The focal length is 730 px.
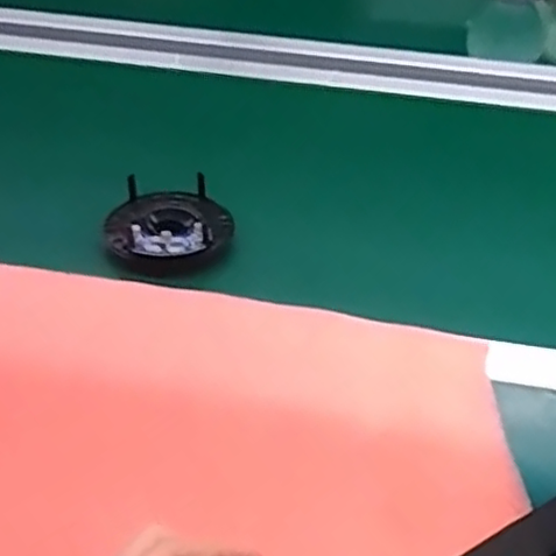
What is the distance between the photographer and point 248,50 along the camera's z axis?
3.037 feet

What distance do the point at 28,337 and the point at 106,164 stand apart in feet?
2.112

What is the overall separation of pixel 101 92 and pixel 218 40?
164mm

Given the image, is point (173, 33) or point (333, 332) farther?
point (173, 33)

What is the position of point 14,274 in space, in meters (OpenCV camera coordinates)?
(-0.188, -0.001, 0.527)

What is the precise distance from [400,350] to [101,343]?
201mm

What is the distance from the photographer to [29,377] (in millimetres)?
471

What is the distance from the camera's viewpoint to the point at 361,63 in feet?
3.095

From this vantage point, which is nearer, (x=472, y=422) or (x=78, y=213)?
(x=472, y=422)

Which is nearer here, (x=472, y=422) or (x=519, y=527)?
(x=519, y=527)

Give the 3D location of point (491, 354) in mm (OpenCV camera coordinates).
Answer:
(147, 54, 504)

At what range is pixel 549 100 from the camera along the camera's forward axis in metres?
0.901

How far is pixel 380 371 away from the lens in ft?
1.563

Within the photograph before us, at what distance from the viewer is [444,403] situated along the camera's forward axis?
45.8 centimetres

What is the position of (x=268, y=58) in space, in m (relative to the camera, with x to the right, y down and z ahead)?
(-0.011, -0.263, 0.922)

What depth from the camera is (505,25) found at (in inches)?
46.52

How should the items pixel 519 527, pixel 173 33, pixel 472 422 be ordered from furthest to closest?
pixel 173 33 → pixel 472 422 → pixel 519 527

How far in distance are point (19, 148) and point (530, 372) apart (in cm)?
74.7

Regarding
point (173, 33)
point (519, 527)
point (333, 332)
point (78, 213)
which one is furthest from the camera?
point (78, 213)

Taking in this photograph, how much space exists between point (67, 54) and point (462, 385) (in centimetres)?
66.1

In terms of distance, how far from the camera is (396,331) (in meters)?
0.505

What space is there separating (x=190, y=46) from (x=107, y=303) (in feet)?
1.686

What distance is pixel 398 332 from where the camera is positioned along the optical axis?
0.505 m
